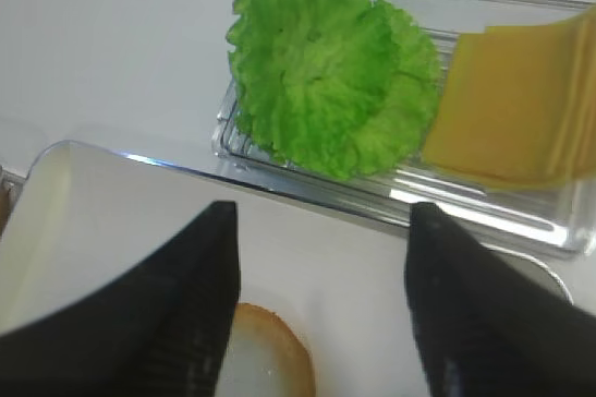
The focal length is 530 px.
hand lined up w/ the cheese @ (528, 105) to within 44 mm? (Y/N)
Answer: N
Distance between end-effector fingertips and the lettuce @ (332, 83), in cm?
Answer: 20.5 cm
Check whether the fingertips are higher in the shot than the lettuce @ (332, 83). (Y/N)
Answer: N
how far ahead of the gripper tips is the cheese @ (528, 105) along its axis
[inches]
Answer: 6.1 in
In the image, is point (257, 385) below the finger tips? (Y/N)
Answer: Y
